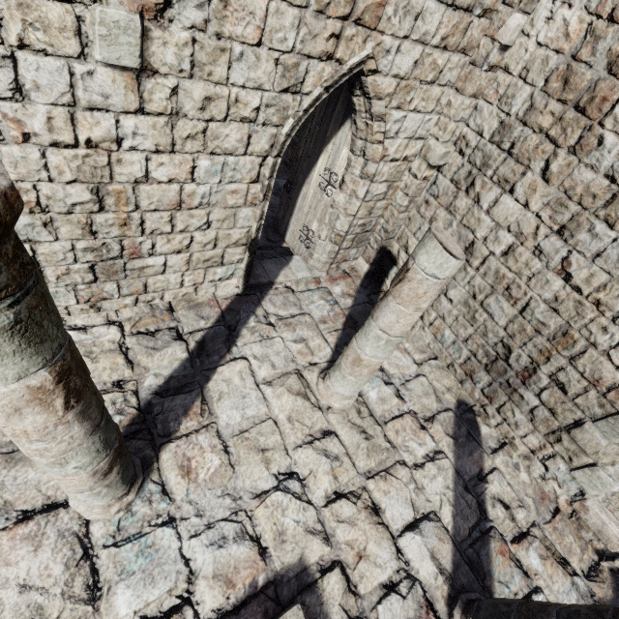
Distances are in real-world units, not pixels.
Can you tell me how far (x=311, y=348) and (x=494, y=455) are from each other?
151 inches

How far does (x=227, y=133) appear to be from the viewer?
408cm

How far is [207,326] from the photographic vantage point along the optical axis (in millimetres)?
5684

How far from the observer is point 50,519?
341 centimetres

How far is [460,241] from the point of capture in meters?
5.85

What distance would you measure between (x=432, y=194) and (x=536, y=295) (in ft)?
8.79

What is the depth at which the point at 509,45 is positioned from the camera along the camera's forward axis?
4.59 metres

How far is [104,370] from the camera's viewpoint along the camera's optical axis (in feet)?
15.3

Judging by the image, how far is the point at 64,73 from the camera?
2.95m

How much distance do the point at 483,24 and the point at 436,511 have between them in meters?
7.27

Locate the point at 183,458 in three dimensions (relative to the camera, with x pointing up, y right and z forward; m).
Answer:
(-2.01, -1.70, 4.17)

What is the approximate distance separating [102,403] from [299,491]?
9.75 feet

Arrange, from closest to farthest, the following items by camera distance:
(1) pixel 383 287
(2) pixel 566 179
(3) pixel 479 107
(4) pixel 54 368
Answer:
1. (4) pixel 54 368
2. (2) pixel 566 179
3. (3) pixel 479 107
4. (1) pixel 383 287

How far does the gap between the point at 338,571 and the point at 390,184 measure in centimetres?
636

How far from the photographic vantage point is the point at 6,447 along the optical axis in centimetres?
372

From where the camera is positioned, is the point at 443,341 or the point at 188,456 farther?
the point at 443,341

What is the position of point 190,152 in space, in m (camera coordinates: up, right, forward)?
(2.05, -1.56, 4.04)

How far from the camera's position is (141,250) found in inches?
188

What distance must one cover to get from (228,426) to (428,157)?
5.78 m

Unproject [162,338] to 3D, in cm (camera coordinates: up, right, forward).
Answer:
(-49, -250, 529)

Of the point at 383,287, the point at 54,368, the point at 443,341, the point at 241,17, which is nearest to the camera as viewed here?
the point at 54,368

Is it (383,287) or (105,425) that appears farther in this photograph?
(383,287)

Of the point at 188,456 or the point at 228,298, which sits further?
the point at 228,298
